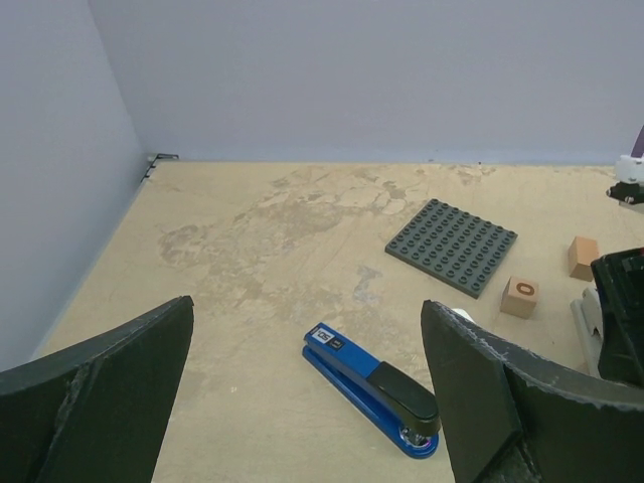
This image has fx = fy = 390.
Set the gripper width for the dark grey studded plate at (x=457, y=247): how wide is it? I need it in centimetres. About 12.5cm.
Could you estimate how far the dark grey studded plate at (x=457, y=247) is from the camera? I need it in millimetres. About 498mm.
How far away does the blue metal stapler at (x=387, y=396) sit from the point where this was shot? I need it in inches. About 12.4in.
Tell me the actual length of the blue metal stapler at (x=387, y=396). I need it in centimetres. About 14.9cm.
